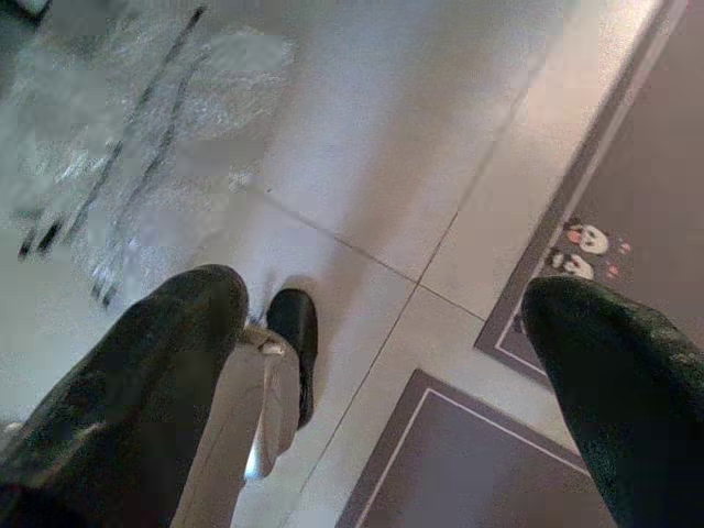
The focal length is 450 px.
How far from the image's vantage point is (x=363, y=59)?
0.656m

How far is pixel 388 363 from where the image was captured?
651mm

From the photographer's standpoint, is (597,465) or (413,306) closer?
(597,465)

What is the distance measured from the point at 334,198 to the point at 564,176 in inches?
13.31

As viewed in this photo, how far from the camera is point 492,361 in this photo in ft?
2.130

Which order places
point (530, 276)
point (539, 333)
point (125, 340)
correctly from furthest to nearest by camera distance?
point (530, 276)
point (539, 333)
point (125, 340)

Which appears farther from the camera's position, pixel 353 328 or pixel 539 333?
pixel 353 328

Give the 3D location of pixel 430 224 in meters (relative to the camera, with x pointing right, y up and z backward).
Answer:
(0.112, 0.051, -0.653)

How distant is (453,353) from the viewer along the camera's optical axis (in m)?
0.651

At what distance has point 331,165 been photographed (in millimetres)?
653

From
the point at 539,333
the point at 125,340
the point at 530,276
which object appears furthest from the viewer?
the point at 530,276

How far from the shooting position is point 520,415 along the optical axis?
0.649m

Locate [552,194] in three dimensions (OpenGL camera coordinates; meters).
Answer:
(0.291, 0.096, -0.651)

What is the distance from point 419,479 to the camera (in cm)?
65.0

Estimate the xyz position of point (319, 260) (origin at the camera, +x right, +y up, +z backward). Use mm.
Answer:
(-50, 0, -651)

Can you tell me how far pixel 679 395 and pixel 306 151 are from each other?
24.65 inches

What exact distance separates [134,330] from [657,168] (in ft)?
2.527

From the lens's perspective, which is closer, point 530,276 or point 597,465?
point 597,465

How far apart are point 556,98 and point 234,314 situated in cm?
69.3

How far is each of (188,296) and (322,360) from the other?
0.591 metres

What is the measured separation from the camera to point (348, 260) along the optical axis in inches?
25.68

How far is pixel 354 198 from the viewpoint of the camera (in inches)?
25.72

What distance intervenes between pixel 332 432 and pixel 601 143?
1.899ft
